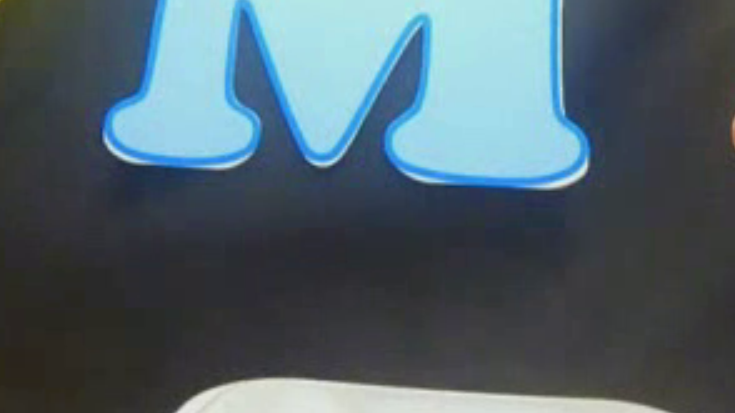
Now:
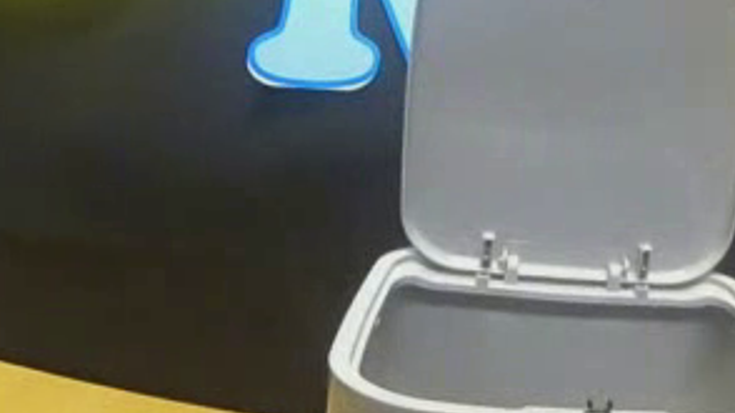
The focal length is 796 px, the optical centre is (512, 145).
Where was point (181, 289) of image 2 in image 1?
[47, 396]
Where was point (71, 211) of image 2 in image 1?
out of view
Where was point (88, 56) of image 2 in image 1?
out of view
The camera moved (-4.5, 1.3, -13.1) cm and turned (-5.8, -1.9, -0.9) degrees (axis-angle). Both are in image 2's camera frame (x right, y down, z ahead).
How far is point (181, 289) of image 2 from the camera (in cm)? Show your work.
Match in image 1: (47, 396)
Lens distortion: too large to triangulate
Estimated depth ~ 69.1 cm
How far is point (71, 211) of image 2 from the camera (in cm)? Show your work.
Match in image 1: out of view, so can't triangulate
Estimated depth ~ 67.0 cm
